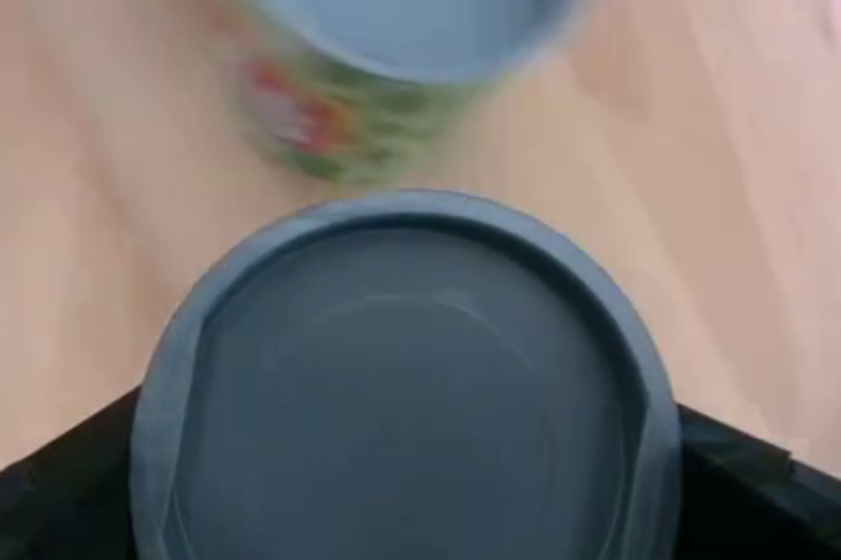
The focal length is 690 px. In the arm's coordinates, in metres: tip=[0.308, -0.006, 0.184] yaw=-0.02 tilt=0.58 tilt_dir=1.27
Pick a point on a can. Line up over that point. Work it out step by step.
Can: pixel (407, 452)
Spot straight below the gripper: (390, 398)
Offset right in the picture ~ -0.005 m, ignoring height (the point only appears right of the landing spot because of the viewpoint)
Offset up in the picture ~ -0.007 m
Picture right, in the arm's axes = (cos(yaw), sin(yaw)) = (cos(-0.02), sin(-0.02)) = (1.000, -0.020)
Picture up, in the arm's axes = (-sin(yaw), cos(yaw)) = (0.020, 1.000)
Move = offset right * picture right + offset up * picture up = -0.005 * (1.000, -0.020) + (-0.007) * (0.020, 1.000) = (-0.005, -0.007) m
New position = tip + move = (0.308, -0.006) + (-0.005, -0.007) = (0.303, -0.013) m
Length of the move = sqrt((-0.005)**2 + (-0.007)**2) = 0.009 m
Already lined up (within 0.02 m)? 0.009 < 0.02, so yes
